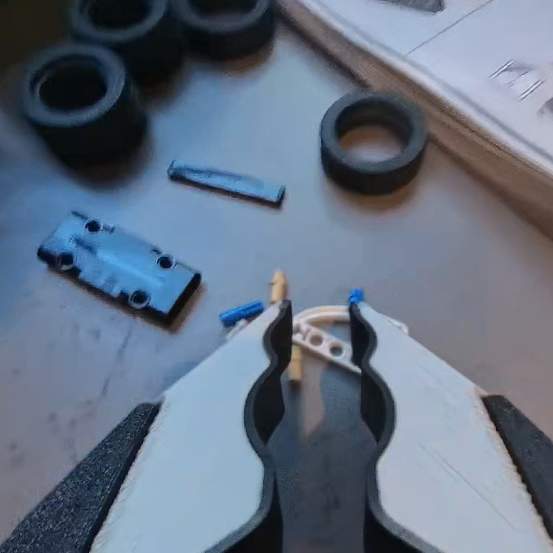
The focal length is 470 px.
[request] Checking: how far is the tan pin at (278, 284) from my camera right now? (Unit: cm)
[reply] About 17.3 cm from the camera.
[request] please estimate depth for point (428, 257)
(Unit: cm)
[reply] Looks like 17.8 cm.
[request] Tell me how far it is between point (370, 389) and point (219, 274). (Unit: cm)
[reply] That's roughly 9.6 cm.
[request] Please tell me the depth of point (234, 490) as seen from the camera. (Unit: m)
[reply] That's 0.072 m.
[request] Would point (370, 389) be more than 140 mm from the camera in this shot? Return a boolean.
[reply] False
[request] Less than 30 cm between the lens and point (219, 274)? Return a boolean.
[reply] True
